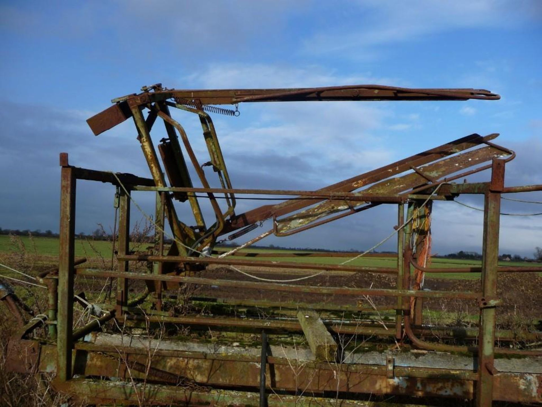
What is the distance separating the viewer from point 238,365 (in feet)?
14.1

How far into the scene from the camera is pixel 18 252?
9523 mm

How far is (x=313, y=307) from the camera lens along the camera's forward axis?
636 cm

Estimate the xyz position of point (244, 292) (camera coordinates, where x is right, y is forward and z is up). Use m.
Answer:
(-0.91, 16.81, -3.05)

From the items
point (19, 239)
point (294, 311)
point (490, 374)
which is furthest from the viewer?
point (19, 239)

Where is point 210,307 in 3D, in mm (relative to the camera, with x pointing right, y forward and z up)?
(-811, 6602, -1393)

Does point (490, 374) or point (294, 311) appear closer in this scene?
point (490, 374)

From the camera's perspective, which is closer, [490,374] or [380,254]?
[490,374]

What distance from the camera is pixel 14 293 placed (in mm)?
5270

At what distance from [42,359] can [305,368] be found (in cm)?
240

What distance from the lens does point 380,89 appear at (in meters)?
5.43

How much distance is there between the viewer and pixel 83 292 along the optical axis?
5.36 meters

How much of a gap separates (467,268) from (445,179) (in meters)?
1.00

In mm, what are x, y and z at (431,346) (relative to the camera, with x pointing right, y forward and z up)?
(1483, 4562, -1326)

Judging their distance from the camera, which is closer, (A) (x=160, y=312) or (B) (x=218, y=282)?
(B) (x=218, y=282)

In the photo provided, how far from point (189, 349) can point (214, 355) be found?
0.60m

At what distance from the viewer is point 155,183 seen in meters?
5.76

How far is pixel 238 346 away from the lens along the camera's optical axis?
488cm

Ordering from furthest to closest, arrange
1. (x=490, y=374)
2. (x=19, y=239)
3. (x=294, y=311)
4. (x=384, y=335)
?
1. (x=19, y=239)
2. (x=294, y=311)
3. (x=384, y=335)
4. (x=490, y=374)

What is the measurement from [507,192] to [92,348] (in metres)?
3.77

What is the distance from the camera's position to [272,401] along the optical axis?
3988 mm

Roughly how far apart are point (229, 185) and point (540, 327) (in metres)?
4.36

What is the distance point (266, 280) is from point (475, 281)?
13.2 m
